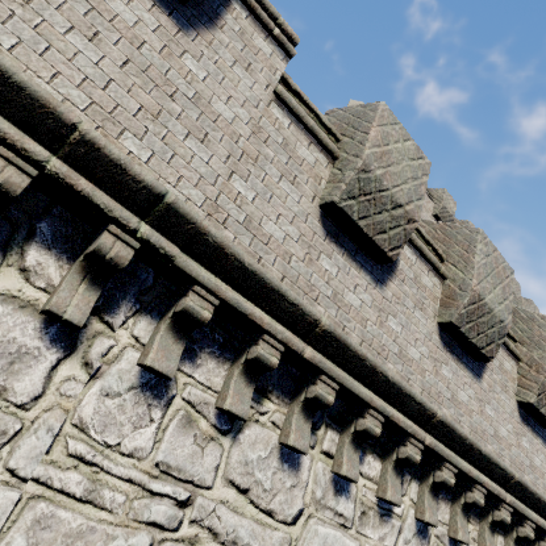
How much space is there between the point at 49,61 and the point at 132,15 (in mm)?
1016

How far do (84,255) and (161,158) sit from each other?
3.61ft

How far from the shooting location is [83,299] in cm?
359

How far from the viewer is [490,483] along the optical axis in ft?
24.3

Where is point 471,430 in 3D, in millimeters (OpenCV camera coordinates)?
(3135, 2436, 7098)

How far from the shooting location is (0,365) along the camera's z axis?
330 cm

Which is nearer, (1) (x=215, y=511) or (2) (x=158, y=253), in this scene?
(2) (x=158, y=253)

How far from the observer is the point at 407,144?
5.86 metres

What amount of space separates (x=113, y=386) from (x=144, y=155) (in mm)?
2090

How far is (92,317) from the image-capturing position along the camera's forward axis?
3.78 metres

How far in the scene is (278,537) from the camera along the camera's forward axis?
4.98 m

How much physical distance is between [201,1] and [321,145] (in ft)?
7.26

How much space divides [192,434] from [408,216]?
3.77 metres

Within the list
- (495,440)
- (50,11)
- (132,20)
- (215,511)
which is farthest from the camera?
(495,440)

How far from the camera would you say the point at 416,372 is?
6.25 meters

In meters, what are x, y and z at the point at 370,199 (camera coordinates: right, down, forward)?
(1.23, -0.96, 5.30)

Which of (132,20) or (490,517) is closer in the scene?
(132,20)

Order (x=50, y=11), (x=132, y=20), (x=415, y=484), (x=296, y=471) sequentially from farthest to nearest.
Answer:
(x=415, y=484) → (x=296, y=471) → (x=132, y=20) → (x=50, y=11)

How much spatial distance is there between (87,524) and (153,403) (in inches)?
39.9

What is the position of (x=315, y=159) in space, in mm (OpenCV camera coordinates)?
(539, -1482, 5299)

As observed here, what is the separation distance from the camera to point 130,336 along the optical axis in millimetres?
4033

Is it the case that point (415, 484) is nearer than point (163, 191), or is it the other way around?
point (163, 191)

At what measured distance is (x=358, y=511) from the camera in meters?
5.88
